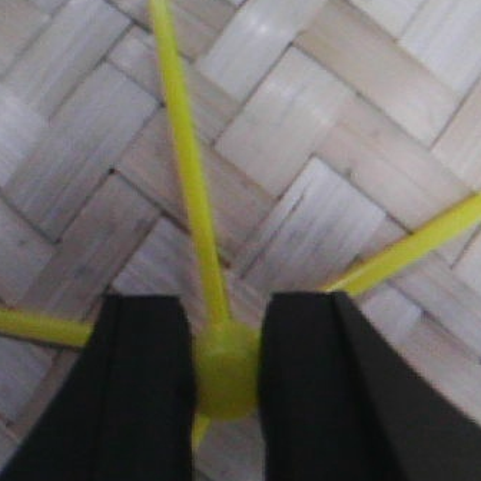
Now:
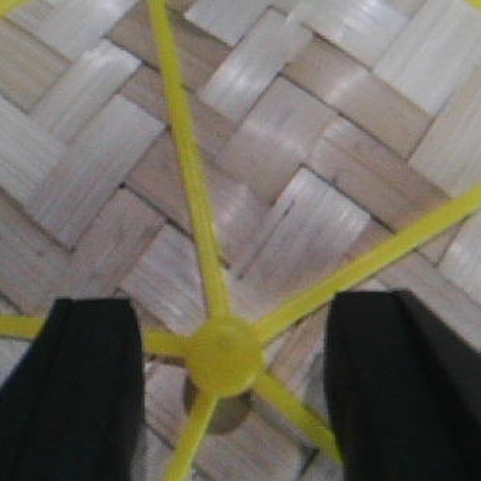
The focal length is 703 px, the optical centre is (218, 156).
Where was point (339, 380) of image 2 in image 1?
on the gripper
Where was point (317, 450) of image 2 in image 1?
out of view
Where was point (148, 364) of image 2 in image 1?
out of view
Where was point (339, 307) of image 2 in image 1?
on the gripper
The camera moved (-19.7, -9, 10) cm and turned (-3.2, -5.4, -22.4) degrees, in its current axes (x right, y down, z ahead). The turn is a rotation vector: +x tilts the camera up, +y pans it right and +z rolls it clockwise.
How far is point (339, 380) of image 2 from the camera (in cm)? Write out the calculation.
Same point in image 1: it moves with the camera, so can't triangulate
Depth by eye ≈ 10.3 cm
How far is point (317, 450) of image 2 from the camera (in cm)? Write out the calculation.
Same point in image 1: out of view, so can't triangulate
Depth by eye ≈ 15.4 cm
